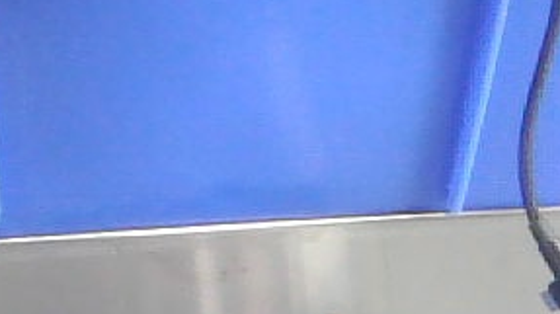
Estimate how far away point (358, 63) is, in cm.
36.6
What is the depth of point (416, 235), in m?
0.413
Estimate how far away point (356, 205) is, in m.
0.407
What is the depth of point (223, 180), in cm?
39.4
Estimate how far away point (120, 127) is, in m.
0.375
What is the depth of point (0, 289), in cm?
41.3
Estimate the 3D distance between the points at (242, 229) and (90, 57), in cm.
10.2
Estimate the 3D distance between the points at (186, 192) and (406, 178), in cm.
9.2
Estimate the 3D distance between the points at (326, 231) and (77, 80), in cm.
12.6
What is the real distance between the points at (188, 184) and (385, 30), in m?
0.100
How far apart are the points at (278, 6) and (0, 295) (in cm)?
17.3
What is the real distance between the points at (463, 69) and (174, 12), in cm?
11.5
